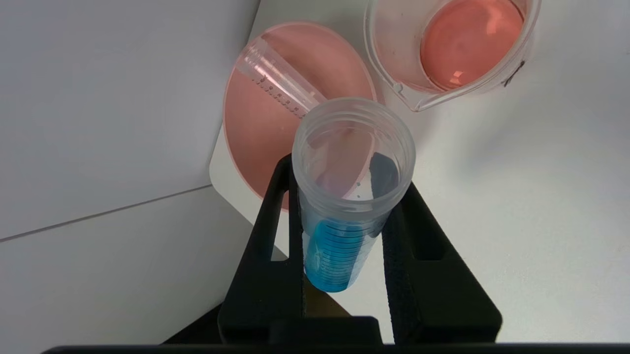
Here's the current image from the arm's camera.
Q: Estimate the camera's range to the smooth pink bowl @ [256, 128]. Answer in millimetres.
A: About 312 mm from the camera.
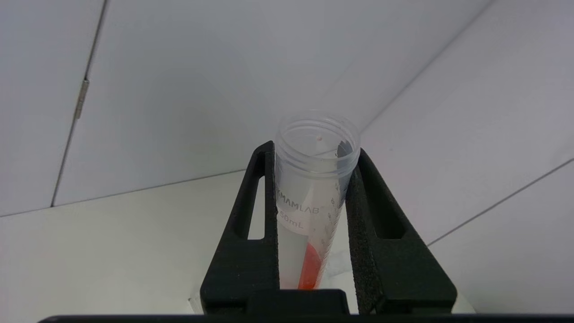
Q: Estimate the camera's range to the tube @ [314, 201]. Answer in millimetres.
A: About 112 mm from the camera.
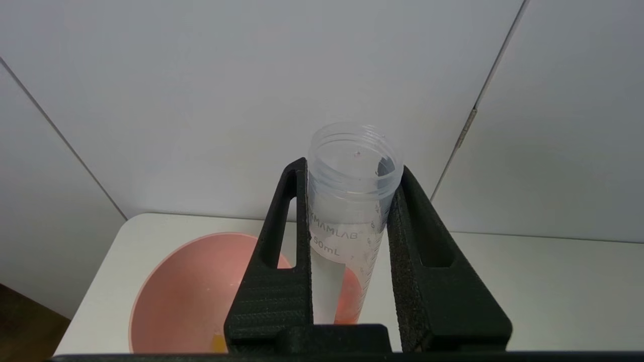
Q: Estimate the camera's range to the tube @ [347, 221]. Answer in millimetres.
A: About 110 mm from the camera.
